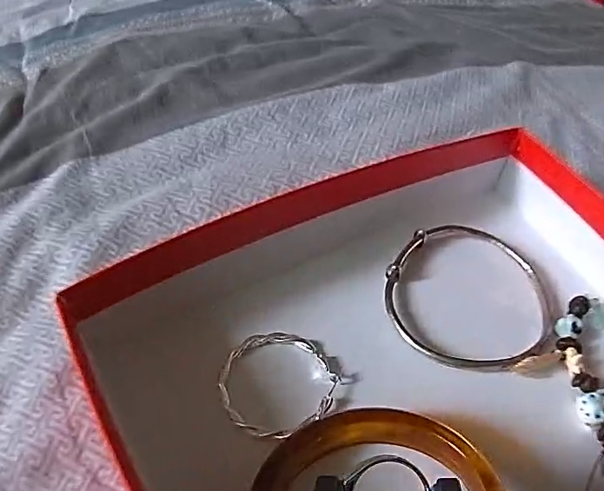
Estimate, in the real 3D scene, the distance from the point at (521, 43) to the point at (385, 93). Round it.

20 cm

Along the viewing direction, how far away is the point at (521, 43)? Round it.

42 cm

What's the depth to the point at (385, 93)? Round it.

31 cm

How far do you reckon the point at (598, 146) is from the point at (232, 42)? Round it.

26 cm

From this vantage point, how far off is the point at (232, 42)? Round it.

38 cm

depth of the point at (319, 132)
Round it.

28 cm

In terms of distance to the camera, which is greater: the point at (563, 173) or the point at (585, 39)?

the point at (585, 39)

